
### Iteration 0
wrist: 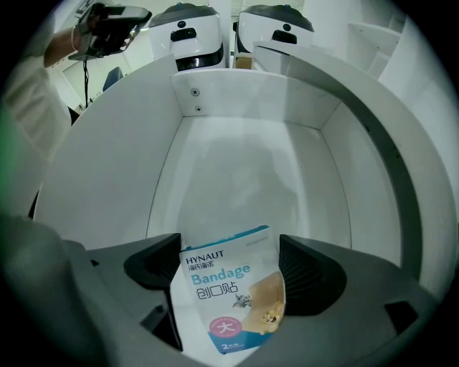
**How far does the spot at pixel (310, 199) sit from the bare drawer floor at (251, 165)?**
9.4 centimetres

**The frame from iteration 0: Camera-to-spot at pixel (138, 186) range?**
9.9 centimetres

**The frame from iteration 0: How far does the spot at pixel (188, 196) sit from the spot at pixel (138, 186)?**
5.8 centimetres


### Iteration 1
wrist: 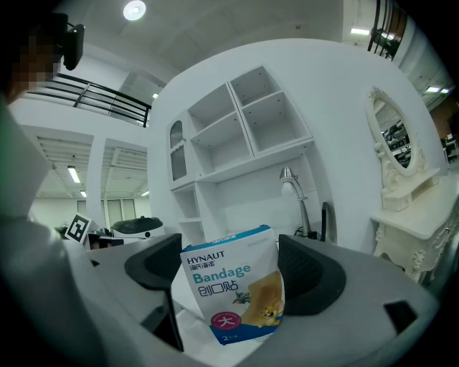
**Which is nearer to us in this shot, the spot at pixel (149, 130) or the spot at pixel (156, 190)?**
The spot at pixel (156, 190)

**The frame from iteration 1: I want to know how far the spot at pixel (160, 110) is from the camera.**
159.7 centimetres

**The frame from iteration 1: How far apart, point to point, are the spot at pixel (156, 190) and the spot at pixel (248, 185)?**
139.7 centimetres

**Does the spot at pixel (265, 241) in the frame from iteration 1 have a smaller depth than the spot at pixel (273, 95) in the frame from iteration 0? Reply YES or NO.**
YES

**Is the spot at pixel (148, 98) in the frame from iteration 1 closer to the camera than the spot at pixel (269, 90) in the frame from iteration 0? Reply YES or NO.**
NO

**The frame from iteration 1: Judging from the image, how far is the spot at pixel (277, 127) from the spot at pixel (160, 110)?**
209.1 centimetres

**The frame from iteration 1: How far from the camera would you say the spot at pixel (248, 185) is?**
77.7 centimetres

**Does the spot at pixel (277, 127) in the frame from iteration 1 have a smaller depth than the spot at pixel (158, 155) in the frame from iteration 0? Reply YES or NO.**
NO

